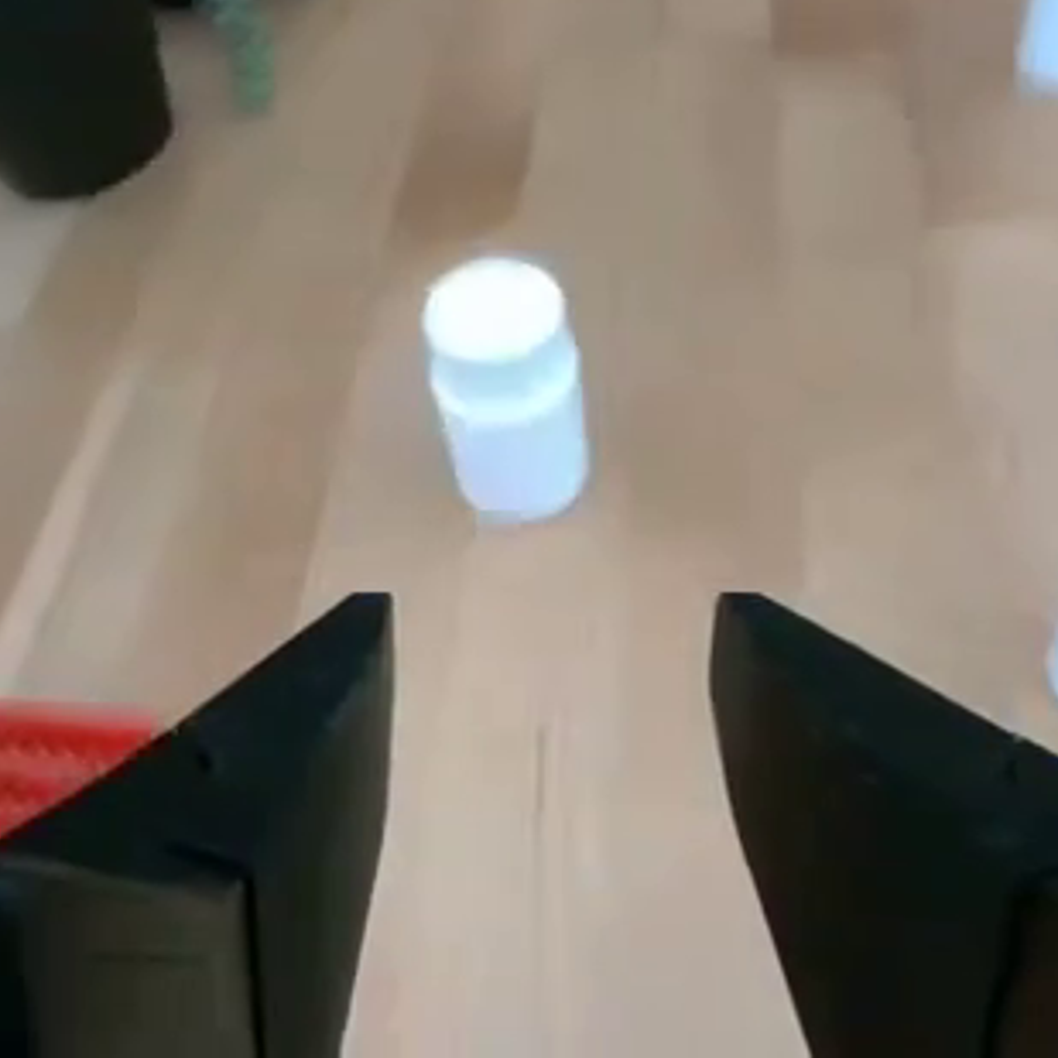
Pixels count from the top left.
The answer for where the bottle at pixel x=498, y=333 is vertically in the image relative to the dark pot at pixel x=18, y=46 is down.
To be in the horizontal centre of the wrist-camera image, the dark pot at pixel x=18, y=46 would need to be nudged to the right.
The dark pot at pixel x=18, y=46, when compared with the bottle in the photo, sits on the left.
